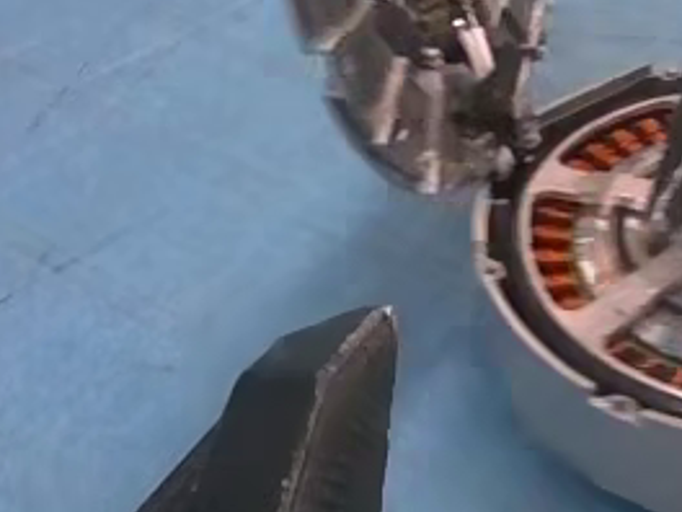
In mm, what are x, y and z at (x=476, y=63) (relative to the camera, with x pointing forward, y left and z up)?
(169, -23, 32)

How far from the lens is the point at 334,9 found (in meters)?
0.138

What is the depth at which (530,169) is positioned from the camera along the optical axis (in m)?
0.177

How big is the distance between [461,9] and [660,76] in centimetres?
4.5

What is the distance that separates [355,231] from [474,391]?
0.166ft

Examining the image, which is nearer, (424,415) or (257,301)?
(424,415)

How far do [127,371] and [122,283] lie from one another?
0.079 ft

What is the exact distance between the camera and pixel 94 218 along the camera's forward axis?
9.42 inches

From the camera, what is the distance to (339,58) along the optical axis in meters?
0.138

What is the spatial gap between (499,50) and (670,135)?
0.109ft

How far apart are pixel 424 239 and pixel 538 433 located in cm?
6.3

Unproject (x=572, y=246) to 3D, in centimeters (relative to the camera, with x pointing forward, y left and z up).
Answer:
(16.6, -3.9, 0.1)

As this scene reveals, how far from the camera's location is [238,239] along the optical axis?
225 millimetres

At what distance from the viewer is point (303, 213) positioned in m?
0.227

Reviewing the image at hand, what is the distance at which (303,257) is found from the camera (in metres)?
0.218

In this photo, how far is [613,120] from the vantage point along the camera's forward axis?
0.600 feet

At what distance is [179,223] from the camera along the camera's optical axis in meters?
0.232

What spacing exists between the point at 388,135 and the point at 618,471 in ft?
0.202

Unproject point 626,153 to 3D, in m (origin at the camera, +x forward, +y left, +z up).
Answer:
(0.178, -0.051, 0.018)
